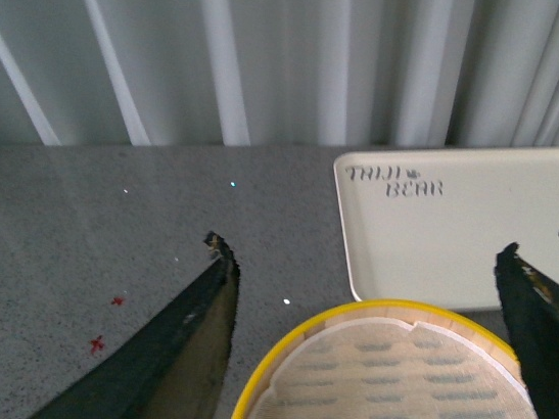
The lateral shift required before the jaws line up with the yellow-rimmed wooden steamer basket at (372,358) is 3.0cm right.
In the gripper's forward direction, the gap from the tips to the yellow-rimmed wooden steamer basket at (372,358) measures 13.6cm.
